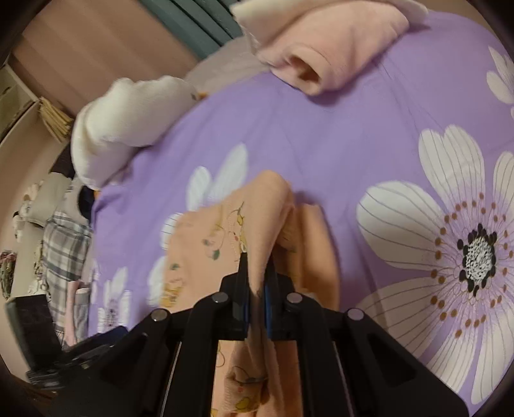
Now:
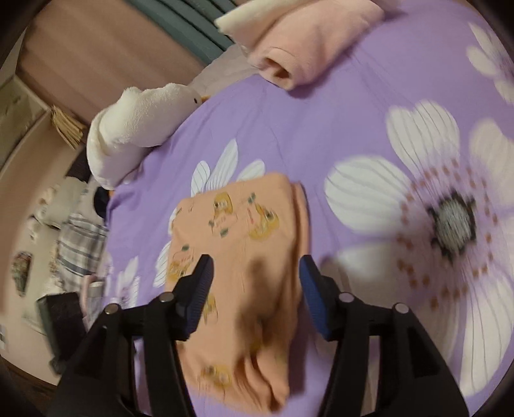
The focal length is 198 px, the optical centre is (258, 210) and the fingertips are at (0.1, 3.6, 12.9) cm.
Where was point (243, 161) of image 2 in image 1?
[252, 171]
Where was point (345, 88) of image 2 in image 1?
[374, 101]
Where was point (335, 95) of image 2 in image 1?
[362, 107]
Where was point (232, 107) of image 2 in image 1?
[239, 107]
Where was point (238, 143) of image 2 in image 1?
[248, 150]
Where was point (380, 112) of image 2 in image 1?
[411, 133]
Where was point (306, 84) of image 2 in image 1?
[333, 90]
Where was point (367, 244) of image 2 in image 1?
[404, 279]
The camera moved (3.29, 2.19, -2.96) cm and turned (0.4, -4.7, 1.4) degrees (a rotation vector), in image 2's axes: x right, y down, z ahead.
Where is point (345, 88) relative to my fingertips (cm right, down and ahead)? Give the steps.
In image 1: (374, 101)
Lens distortion: too large to triangulate
Estimated depth: about 18.1 cm
Right of the camera: about 10.1 cm
Down from the camera: about -14.1 cm
From the fingertips = (right, down, depth) - fingertips = (10.1, -14.1, 18.1) - (0.1, 3.6, 12.9) = (10.0, -17.7, 5.2) cm
Between the fingers? no
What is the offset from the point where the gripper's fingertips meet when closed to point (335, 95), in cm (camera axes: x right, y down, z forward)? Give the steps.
In image 1: (362, 107)
Lens distortion: too large to triangulate
Estimated depth: about 18.9 cm
Right of the camera: about 9.0 cm
Down from the camera: about -13.3 cm
From the fingertips = (right, down, depth) - fingertips = (9.0, -13.3, 18.9) - (0.1, 3.6, 12.9) = (8.9, -16.9, 6.0) cm
Between the fingers? no
